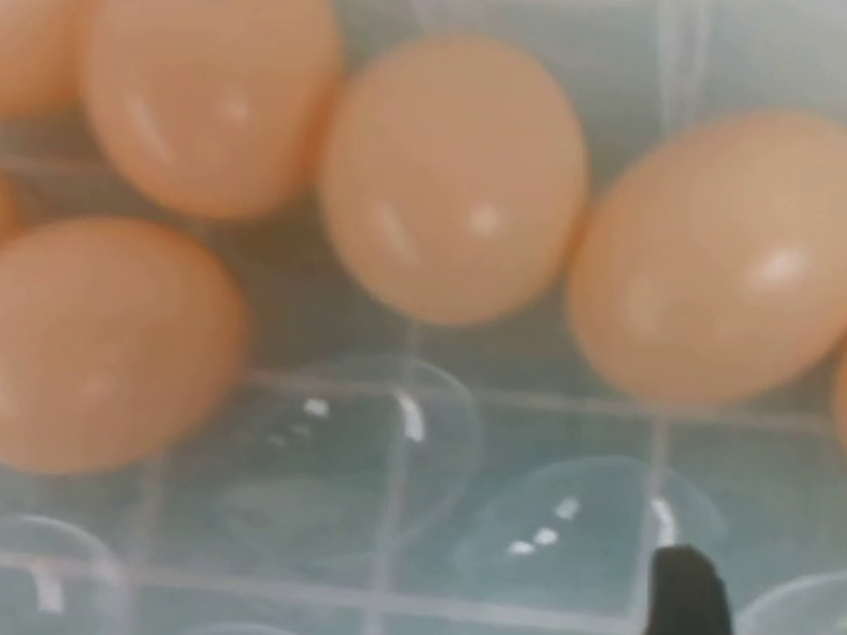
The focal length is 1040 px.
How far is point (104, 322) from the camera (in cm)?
17.2
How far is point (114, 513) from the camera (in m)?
0.21
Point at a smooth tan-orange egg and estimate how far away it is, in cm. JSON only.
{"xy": [209, 93], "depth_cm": 17.0}
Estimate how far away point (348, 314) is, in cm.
20.6
